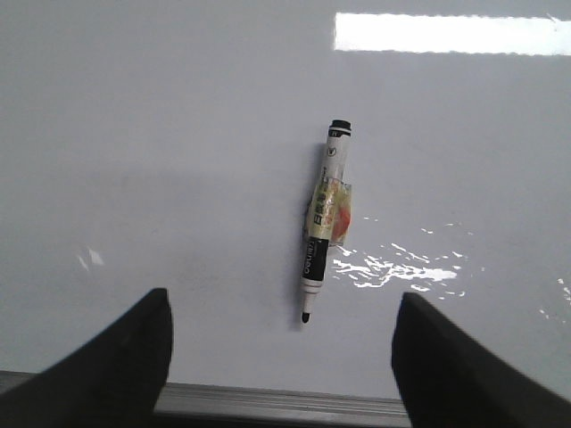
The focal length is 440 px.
Please identify which of the spot at pixel 437,323 and the spot at pixel 186,366 is nearest the camera.
the spot at pixel 437,323
depth of the spot at pixel 143,192
Report lengths in centimeters. No need to be exact. Write numbers in words.
thirty-two centimetres
Is the spot at pixel 295,251 less than 20 centimetres away from where the picture was taken?
no
Estimate depth: the spot at pixel 451,259. Report lengths in centimeters. No need to be exact. Write numbers in words.
thirty-one centimetres
How long would a straight line from the spot at pixel 143,192 to the spot at pixel 437,323 be, in centimeters? No need to be exact. Write numbers in words.
twenty-six centimetres
